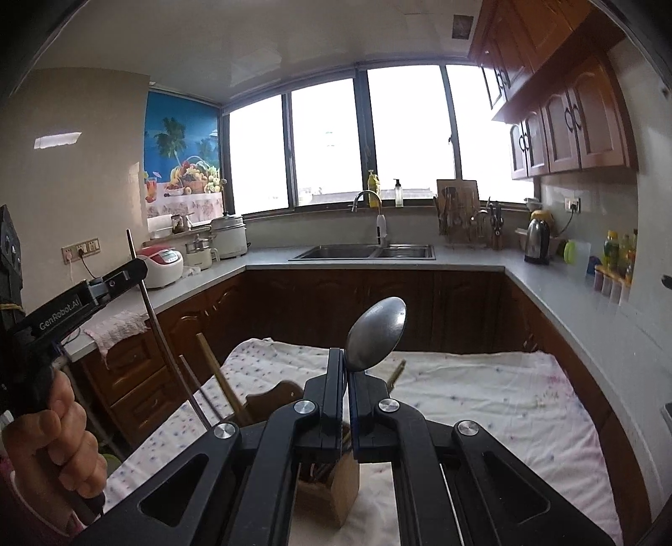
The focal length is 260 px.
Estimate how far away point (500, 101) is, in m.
0.994
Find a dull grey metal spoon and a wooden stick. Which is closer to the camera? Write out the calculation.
Dull grey metal spoon: at (374, 336), depth ≈ 10.3 cm
Wooden stick: at (243, 418), depth ≈ 25.7 cm
Comparison: 10.3 < 25.7
Answer: dull grey metal spoon
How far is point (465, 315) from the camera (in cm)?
118.0
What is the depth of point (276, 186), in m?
2.012
